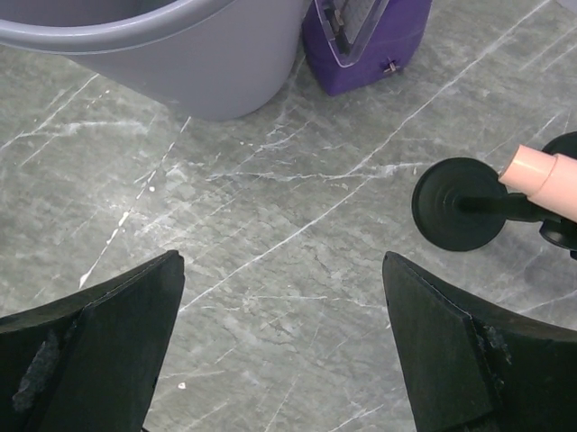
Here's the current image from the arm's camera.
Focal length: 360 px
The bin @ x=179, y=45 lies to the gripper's left.
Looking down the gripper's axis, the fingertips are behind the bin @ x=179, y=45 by 10.2 cm.
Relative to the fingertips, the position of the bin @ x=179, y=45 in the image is higher.
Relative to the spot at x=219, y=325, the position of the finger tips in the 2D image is higher.
